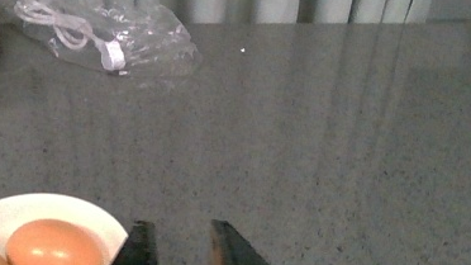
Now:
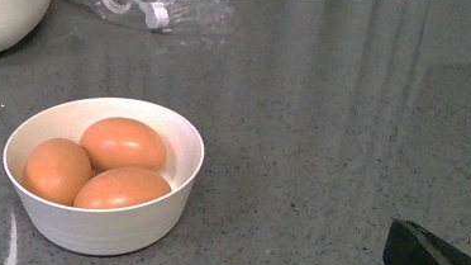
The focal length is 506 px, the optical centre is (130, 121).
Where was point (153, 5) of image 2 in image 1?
[108, 46]
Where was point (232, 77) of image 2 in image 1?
[188, 135]
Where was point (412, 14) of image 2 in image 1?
[384, 44]
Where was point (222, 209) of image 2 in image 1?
out of view
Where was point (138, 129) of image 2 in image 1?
[68, 234]
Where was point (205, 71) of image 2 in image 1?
[161, 126]
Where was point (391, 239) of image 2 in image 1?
on the gripper
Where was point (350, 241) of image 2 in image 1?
out of view
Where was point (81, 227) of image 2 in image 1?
out of view
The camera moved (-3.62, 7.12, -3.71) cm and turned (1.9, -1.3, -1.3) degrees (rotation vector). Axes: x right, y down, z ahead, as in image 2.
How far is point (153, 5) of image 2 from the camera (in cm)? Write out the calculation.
In image 1: (108, 46)
Lens distortion: small
With the camera's turn undone = (108, 46) rotated by (-1.9, 1.3, 1.3) degrees = (121, 63)
Shift in y = 63 - 5 = 58 px
Pixels from centre = 63 - 121 = -58 px
Depth = (focal length * move down - pixels from centre * move ahead) / shift = (506 * 7.12 - (-58) * (-3.71)) / 58 = (3602.72 - 215.18) / 58 = 3387.54 / 58 = 58.4 cm
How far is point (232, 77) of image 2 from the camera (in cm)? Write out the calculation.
In image 1: (188, 135)
Lens distortion: small
With the camera's turn undone = (188, 135) rotated by (-1.9, 1.3, 1.3) degrees = (199, 153)
Shift in y = 153 - 77 = 76 px
Pixels from centre = 153 - 121 = 32 px
Depth = (focal length * move down - pixels from centre * move ahead) / shift = (506 * 7.12 - 32 * (-3.71)) / 76 = (3602.72 - (-118.72)) / 76 = 3721.44 / 76 = 49.0 cm
